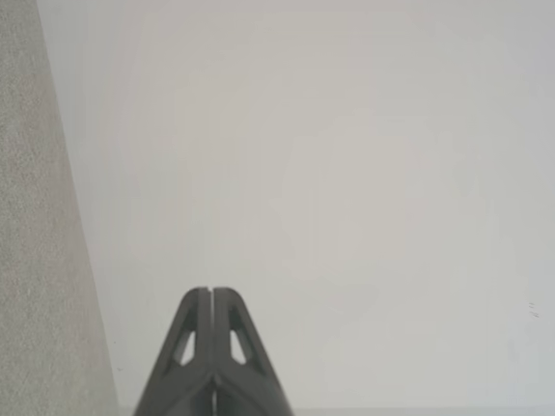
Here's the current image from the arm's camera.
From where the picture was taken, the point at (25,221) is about 0.295 m away.
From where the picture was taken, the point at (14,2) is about 0.302 m away.
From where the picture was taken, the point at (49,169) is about 0.349 m away.
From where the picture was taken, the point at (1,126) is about 0.264 m away.
